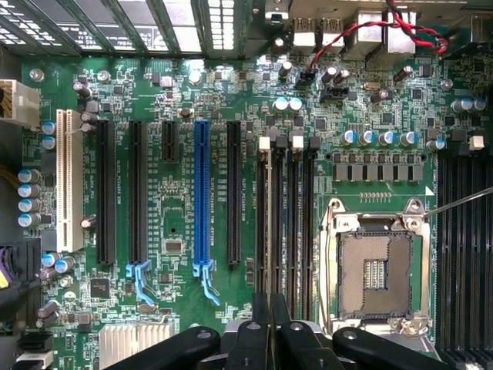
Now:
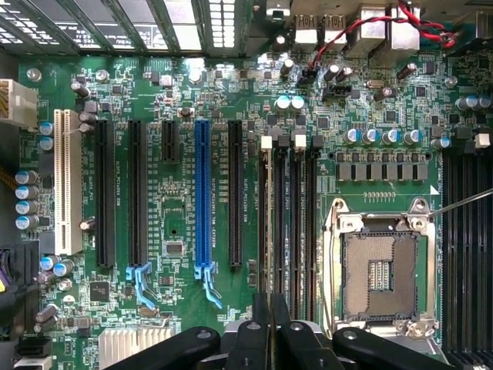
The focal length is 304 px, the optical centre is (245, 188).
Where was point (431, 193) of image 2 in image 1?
[426, 193]
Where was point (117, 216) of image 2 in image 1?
[118, 214]
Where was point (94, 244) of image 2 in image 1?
[95, 242]
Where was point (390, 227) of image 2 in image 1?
[386, 227]
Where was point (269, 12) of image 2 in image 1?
[267, 15]
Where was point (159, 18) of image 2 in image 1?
[159, 21]
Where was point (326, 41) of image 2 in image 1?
[324, 43]
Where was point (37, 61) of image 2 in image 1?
[40, 61]
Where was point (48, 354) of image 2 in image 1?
[50, 349]
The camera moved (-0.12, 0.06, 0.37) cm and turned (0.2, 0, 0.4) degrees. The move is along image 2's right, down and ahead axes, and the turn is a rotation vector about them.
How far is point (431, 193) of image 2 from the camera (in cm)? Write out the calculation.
Match in image 1: (426, 193)
Lens distortion: small
With the camera's turn undone = (426, 193) rotated by (-0.2, 0, -0.4) degrees = (426, 193)
Shift in x = 426 - 431 = -5 px, too small to triangulate
Estimated depth ~ 20.5 cm
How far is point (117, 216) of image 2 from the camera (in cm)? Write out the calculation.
Match in image 1: (118, 214)
Lens distortion: small
With the camera's turn undone = (118, 214) rotated by (-0.2, 0, -0.4) degrees = (118, 216)
Shift in x = 118 - 117 = 1 px, too small to triangulate
Estimated depth ~ 19.4 cm
